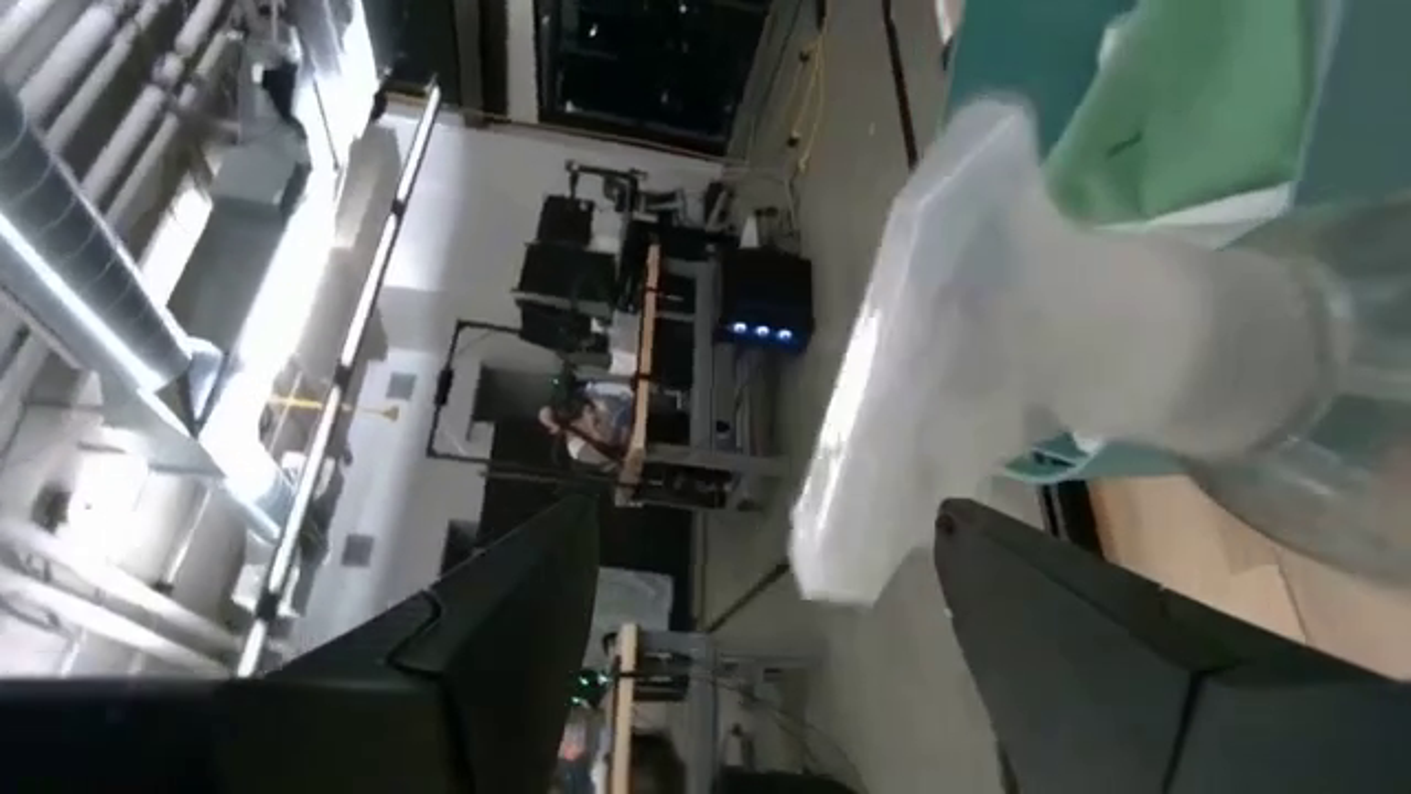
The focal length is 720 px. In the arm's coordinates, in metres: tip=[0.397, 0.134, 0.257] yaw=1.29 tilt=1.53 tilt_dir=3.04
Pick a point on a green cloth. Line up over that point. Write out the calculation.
Green cloth: pixel (1182, 135)
Spot straight below the gripper: (858, 541)
Offset right in the image ~ 0.059 m
Offset up in the image ~ 0.216 m
Image right, in the arm's axes = (cos(yaw), sin(yaw)) = (cos(1.29), sin(1.29)) = (0.277, 0.961)
Image up, in the arm's axes = (-sin(yaw), cos(yaw)) = (-0.961, 0.277)
Move = offset right * image right + offset up * image up = 0.059 * (0.277, 0.961) + 0.216 * (-0.961, 0.277) = (-0.191, 0.117) m
Goal = tip + move = (0.397, 0.134) + (-0.191, 0.117) = (0.206, 0.251) m
Length of the move = sqrt((-0.191)**2 + 0.117**2) = 0.224 m
Lined up already (within 0.02 m)? 0.224 >= 0.02, so no
